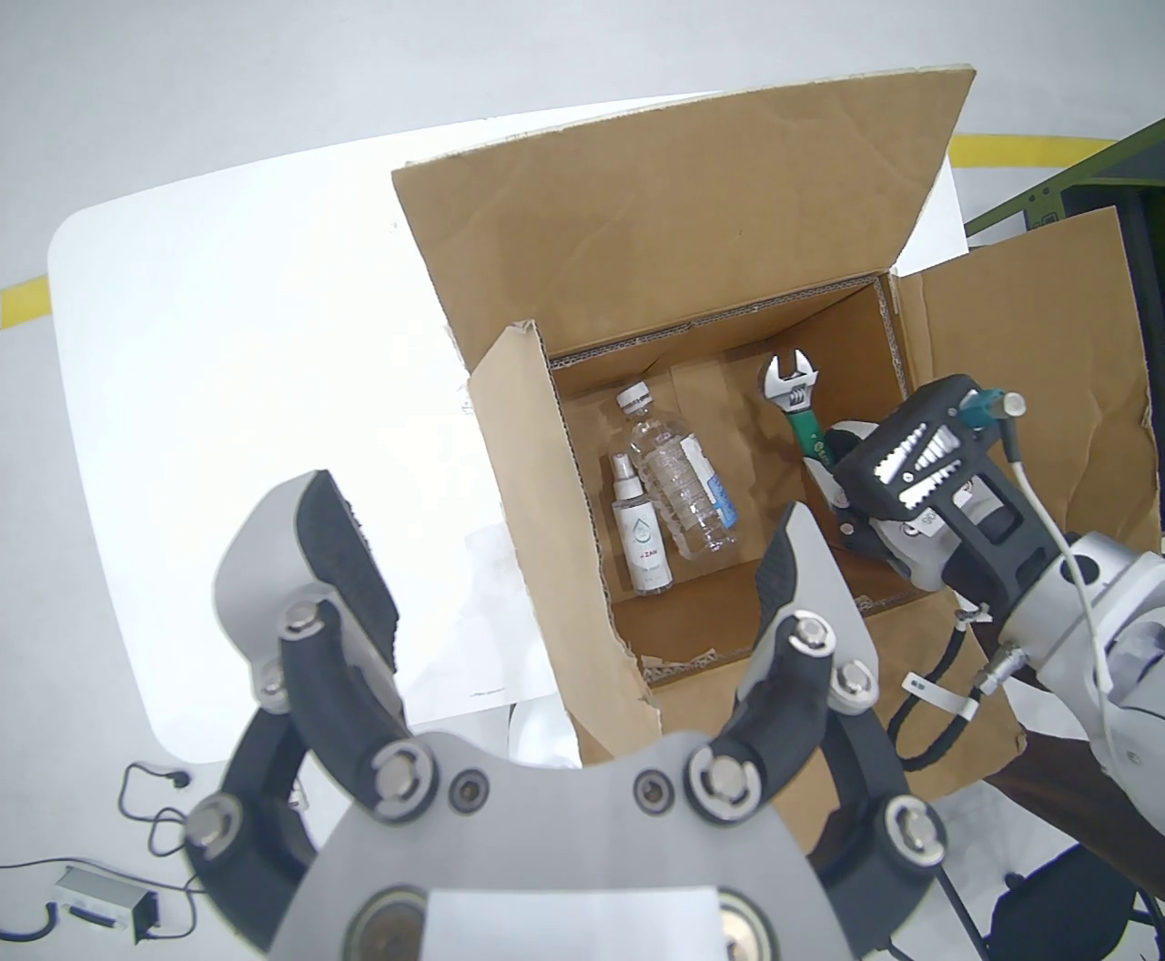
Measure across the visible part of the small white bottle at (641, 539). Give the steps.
True size ≈ 13.9 cm
Edges: (619, 453), (656, 593)
Size in the image = √((656 - 619)² + (593 - 453)²) = 145 px
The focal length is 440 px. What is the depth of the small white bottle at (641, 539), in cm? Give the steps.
Depth = focal length · true size / size in the image = 440 · 13.9 / 145 = 42.2 cm
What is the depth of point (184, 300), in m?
0.406
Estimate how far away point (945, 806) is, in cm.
119.2
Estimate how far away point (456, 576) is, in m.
0.448
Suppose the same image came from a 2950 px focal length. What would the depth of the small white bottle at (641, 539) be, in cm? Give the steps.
Depth = focal length · true size / size in the image = 2950 · 13.9 / 145 = 282.8 cm
